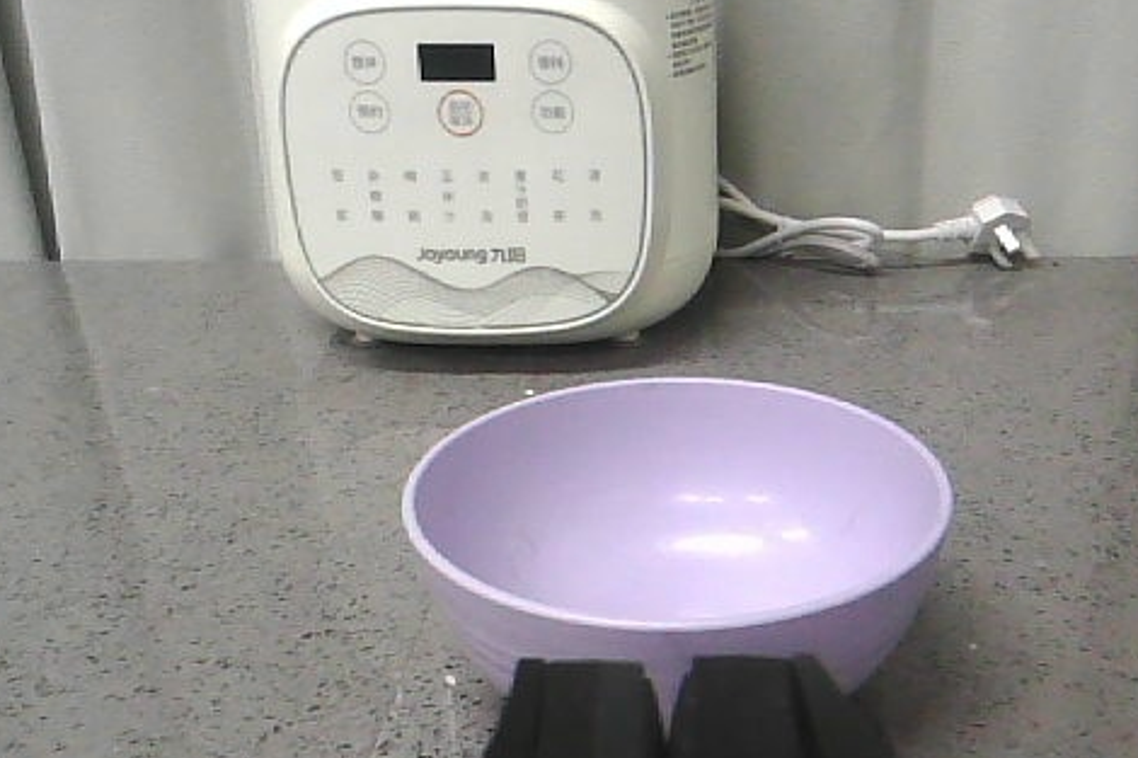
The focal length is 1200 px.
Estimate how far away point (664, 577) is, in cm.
33.7
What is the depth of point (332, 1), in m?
0.466
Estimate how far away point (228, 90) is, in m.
0.676
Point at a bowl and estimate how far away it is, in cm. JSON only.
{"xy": [657, 524], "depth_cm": 34.7}
